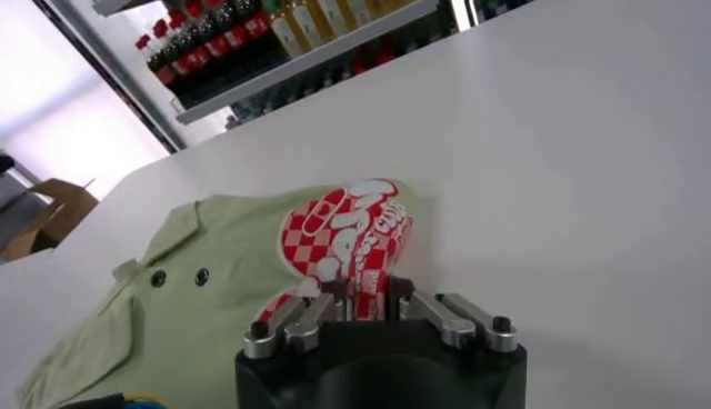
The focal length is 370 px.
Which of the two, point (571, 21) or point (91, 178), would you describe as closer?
point (571, 21)

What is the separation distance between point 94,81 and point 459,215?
2300 millimetres

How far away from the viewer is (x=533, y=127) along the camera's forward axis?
282mm

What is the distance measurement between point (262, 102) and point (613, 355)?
134.0 centimetres

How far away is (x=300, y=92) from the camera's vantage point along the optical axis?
1287mm

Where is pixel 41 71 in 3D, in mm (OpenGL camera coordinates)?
(-1653, 711, -1900)

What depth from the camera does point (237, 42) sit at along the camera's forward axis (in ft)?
3.392

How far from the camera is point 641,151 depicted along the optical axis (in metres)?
0.223

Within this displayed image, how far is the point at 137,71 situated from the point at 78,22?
11.41 inches

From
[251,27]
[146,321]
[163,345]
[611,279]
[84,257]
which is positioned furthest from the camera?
[251,27]

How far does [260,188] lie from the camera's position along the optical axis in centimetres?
41.0

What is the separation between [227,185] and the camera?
1.500 ft

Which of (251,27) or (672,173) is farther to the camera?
(251,27)

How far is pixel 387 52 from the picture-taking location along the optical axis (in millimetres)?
1085

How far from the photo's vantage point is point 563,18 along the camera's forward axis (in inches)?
14.59

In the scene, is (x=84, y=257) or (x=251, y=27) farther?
(x=251, y=27)

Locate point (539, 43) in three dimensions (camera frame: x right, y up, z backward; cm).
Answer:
(17.6, 16.2, -35.9)

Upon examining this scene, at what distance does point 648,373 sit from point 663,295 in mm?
38

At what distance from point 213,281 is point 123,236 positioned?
267 mm

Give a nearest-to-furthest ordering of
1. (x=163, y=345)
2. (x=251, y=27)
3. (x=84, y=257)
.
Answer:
1. (x=163, y=345)
2. (x=84, y=257)
3. (x=251, y=27)

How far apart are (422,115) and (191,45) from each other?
95.8 centimetres

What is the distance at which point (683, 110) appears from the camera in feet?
0.754

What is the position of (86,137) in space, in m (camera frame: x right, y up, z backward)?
(-1.619, 0.423, -2.160)
